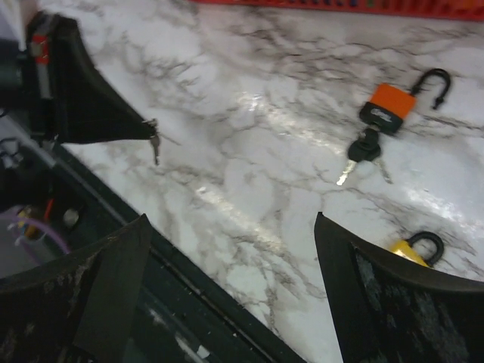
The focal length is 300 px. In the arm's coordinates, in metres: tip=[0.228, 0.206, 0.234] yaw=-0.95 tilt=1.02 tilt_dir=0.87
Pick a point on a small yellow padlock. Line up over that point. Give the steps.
Small yellow padlock: at (402, 249)
Going straight down, the gripper lands at: (307, 215)
Offset right in the image ≈ 0.098 m
Offset up in the image ≈ -0.033 m
Image right, in the arm's axes = (cos(yaw), sin(yaw)) = (cos(-0.95), sin(-0.95)) = (0.582, -0.813)
Image up, in the arm's axes = (-sin(yaw), cos(yaw)) = (0.813, 0.582)
Move = offset right * image right + offset up * image up = 0.098 * (0.582, -0.813) + (-0.033) * (0.813, 0.582) = (0.030, -0.099) m
New position = tip + move = (0.228, 0.206) + (0.030, -0.099) = (0.258, 0.107) m
Length of the move = sqrt(0.030^2 + (-0.099)^2) = 0.103 m
Lined up to begin with (within 0.02 m)? 0.103 >= 0.02, so no
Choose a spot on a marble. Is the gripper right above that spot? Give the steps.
Marble: at (255, 92)
Going straight down, the gripper lands at: (307, 215)
Offset right in the image ≈ -0.060 m
Offset up in the image ≈ 0.160 m
Image right, in the arm's axes = (cos(yaw), sin(yaw)) = (cos(-0.95), sin(-0.95)) = (0.582, -0.813)
Image up, in the arm's axes = (-sin(yaw), cos(yaw)) = (0.813, 0.582)
Move = offset right * image right + offset up * image up = -0.060 * (0.582, -0.813) + 0.160 * (0.813, 0.582) = (0.095, 0.142) m
New position = tip + move = (0.228, 0.206) + (0.095, 0.142) = (0.323, 0.348) m
Length of the move = sqrt(0.095^2 + 0.142^2) = 0.171 m
Lined up (within 0.02 m)? 0.171 >= 0.02, so no
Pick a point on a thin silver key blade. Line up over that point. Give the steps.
Thin silver key blade: at (352, 164)
Going straight down, the gripper lands at: (307, 215)
Offset right in the image ≈ 0.054 m
Offset up in the image ≈ 0.058 m
Image right, in the arm's axes = (cos(yaw), sin(yaw)) = (cos(-0.95), sin(-0.95)) = (0.582, -0.813)
Image up, in the arm's axes = (-sin(yaw), cos(yaw)) = (0.813, 0.582)
Move = offset right * image right + offset up * image up = 0.054 * (0.582, -0.813) + 0.058 * (0.813, 0.582) = (0.079, -0.010) m
New position = tip + move = (0.228, 0.206) + (0.079, -0.010) = (0.307, 0.196) m
Length of the move = sqrt(0.079^2 + (-0.010)^2) = 0.080 m
Lined up to begin with (within 0.02 m)? 0.080 >= 0.02, so no
